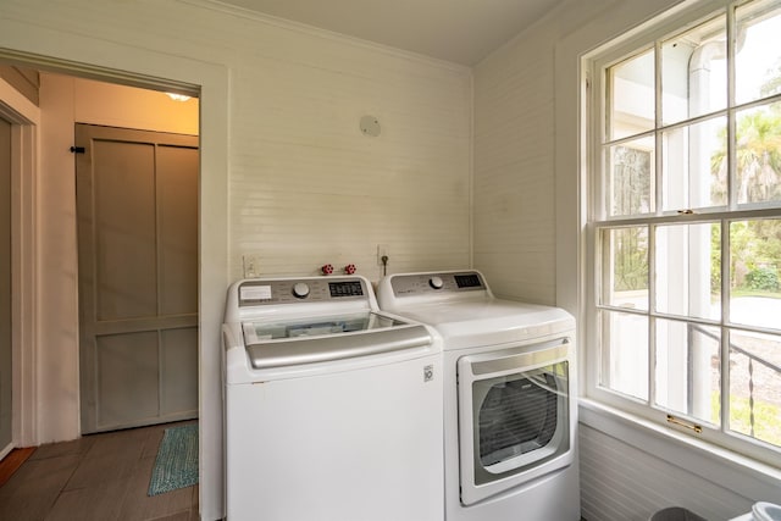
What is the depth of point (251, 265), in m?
1.801
